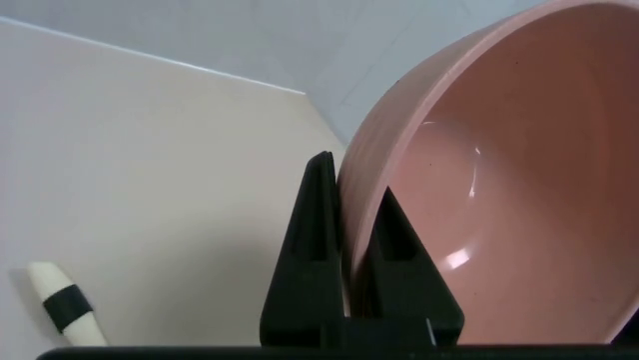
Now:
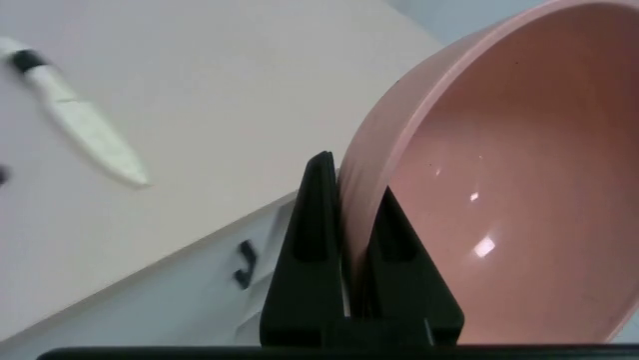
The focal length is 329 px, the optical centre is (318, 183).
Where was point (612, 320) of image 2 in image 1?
moved
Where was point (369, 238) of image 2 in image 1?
on the gripper
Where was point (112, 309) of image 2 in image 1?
out of view
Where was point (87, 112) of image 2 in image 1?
out of view
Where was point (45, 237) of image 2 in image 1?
out of view
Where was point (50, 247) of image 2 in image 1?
out of view
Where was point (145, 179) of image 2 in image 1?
out of view
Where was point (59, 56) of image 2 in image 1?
[93, 270]
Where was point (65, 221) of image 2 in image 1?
out of view
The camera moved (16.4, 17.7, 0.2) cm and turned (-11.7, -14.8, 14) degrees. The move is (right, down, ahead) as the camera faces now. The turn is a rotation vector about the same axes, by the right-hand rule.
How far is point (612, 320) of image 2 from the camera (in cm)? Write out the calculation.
Match in image 1: it moved, so can't triangulate
Depth ≈ 13.6 cm
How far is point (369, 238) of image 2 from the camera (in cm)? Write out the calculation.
Match in image 1: it moves with the camera, so can't triangulate
Depth ≈ 8.0 cm
